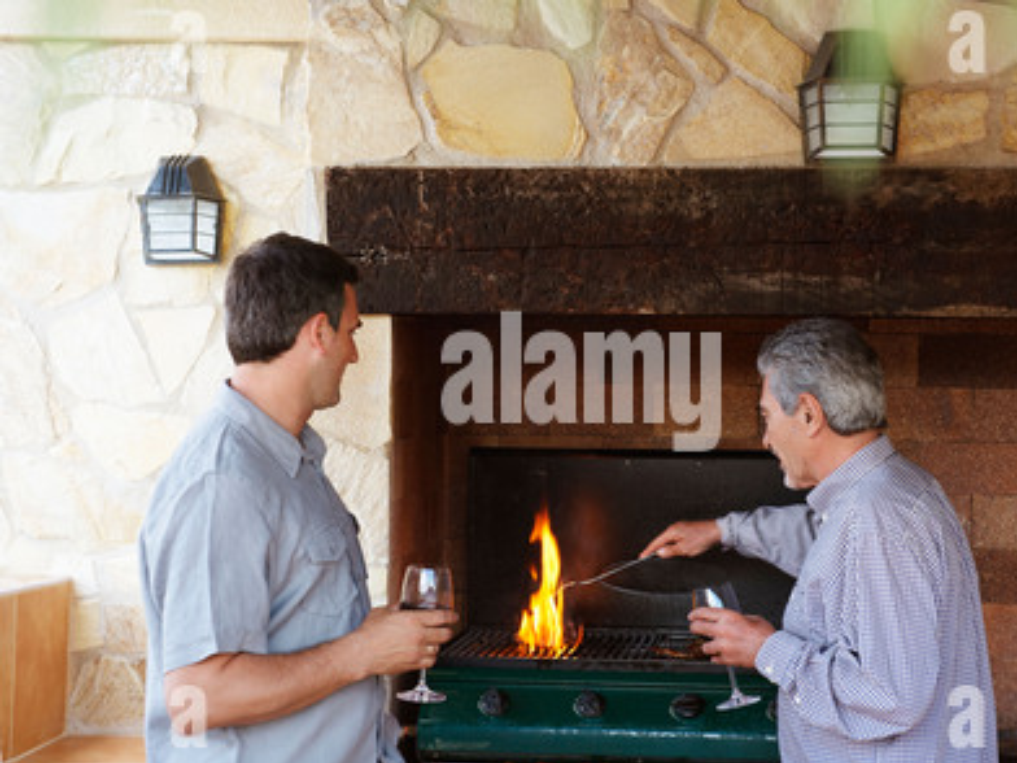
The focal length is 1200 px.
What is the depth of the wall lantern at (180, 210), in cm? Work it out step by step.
Edge pixels: (180, 154), (180, 265)
Actual size ≈ 27.3 cm
Apparent size = 265 - 154 = 111 px
Distance from the camera = focal length · actual size / apparent size = 1200 · 27.3 / 111 = 295.1 cm
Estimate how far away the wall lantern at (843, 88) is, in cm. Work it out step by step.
Edge pixels: (849, 30), (849, 161)
Actual size ≈ 28.2 cm
Apparent size = 161 - 30 = 131 px
Distance from the camera = focal length · actual size / apparent size = 1200 · 28.2 / 131 = 258.3 cm
